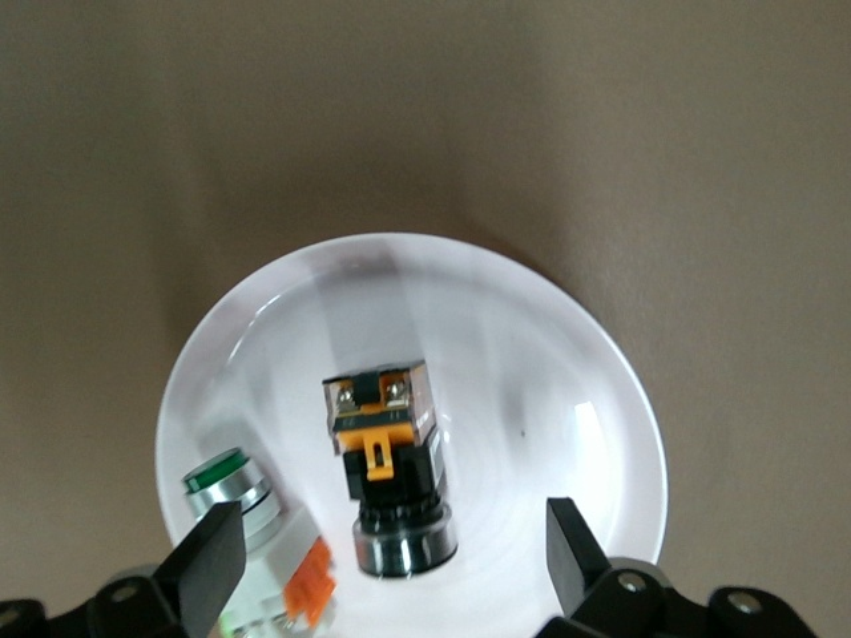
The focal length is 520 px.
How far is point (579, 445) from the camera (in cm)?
18.5
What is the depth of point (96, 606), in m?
0.10
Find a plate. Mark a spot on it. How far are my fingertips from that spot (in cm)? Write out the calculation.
Where the fingertips would meet: at (394, 508), depth ≈ 16.4 cm
Plate: at (545, 415), depth ≈ 18.6 cm
Forward = object depth - fingertip depth = 18.6 - 16.4 = 2.2 cm
Right of the fingertips ≈ 5.3 cm
Down from the fingertips ≈ -2.6 cm
Straight-line distance = √(forward² + right² + down²) = √(2.2² + 5.3² + (-2.6)²) = 6.3 cm
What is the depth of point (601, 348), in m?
0.17
